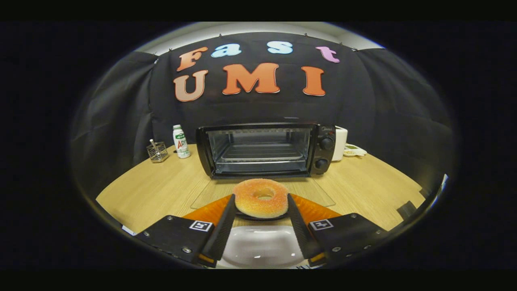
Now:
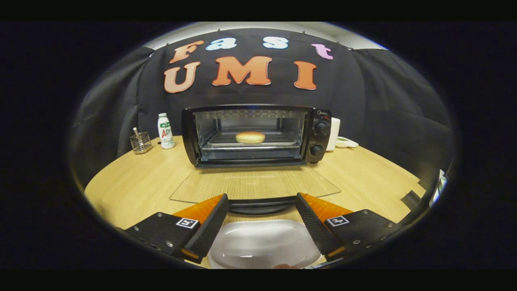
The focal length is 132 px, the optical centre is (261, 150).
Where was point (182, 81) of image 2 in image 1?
[192, 90]
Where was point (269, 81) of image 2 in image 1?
[278, 89]
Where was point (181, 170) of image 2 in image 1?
[198, 180]
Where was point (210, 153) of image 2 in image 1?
[224, 166]
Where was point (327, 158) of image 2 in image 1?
[334, 168]
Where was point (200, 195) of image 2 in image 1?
hidden
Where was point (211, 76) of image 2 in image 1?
[221, 85]
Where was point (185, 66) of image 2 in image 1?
[194, 74]
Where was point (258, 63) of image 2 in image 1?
[265, 70]
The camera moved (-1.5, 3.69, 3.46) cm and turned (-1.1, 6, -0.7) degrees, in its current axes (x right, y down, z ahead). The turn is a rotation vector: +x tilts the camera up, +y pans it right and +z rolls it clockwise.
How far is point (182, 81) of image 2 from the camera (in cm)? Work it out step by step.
Match in image 1: (192, 90)
Lens distortion: too large to triangulate
Depth by eye ≈ 72.2 cm
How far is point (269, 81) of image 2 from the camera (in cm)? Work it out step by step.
Match in image 1: (278, 89)
Lens distortion: too large to triangulate
Depth by eye ≈ 78.5 cm
